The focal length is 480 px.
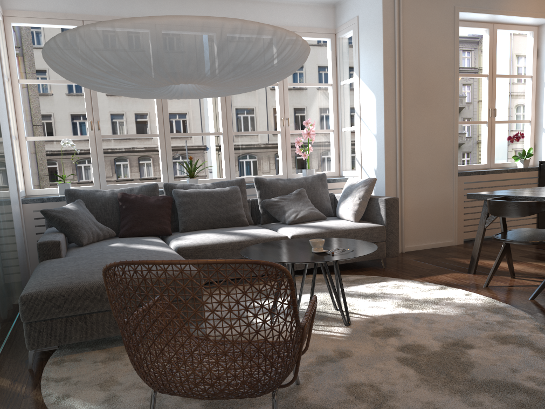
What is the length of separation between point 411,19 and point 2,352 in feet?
15.2

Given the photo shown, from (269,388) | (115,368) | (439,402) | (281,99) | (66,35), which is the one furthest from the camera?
(281,99)

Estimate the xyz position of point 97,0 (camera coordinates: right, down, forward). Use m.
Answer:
(-1.70, -1.97, 4.80)

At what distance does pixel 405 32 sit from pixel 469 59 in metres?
57.0

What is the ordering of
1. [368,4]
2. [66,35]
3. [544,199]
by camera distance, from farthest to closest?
1. [368,4]
2. [544,199]
3. [66,35]

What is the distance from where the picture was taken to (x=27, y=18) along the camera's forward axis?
4580mm

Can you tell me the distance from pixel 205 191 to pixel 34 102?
5880cm

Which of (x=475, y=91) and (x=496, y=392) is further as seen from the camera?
(x=475, y=91)

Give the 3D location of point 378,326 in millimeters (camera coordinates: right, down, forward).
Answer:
(631, 728, 2802)

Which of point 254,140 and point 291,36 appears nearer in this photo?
point 291,36

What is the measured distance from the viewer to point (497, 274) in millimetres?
3950

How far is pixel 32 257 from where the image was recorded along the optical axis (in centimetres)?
440

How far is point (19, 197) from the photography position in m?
4.18

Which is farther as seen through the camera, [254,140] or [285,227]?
[254,140]

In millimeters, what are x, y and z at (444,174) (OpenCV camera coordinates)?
(1883, -325, 5258)

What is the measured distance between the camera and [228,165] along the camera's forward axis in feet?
17.6

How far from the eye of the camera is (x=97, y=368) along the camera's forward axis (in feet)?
7.88

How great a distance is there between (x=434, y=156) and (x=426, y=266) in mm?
1392

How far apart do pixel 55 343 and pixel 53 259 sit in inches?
35.4

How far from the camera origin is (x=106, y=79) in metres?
2.50

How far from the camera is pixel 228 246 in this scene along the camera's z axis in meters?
3.81

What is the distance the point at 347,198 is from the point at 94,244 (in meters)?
2.33

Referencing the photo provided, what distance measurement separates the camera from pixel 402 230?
507cm
